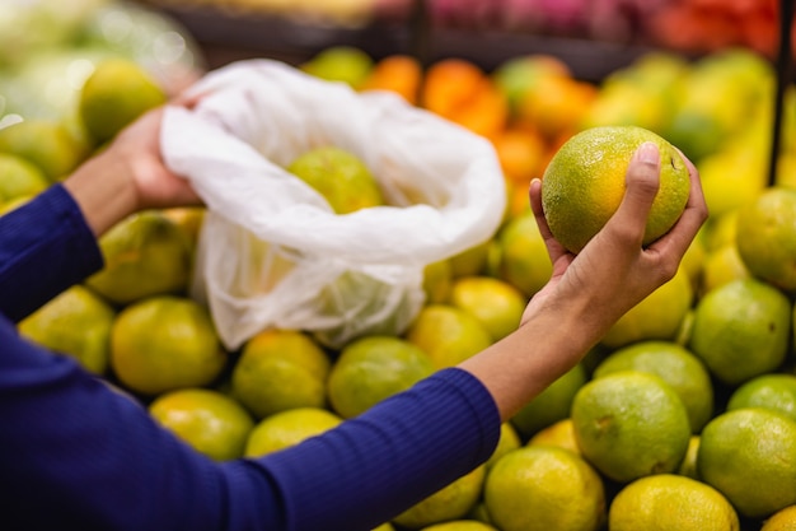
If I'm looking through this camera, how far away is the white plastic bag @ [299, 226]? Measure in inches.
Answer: 31.2 inches
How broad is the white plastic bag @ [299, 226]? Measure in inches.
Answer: 8.3 inches
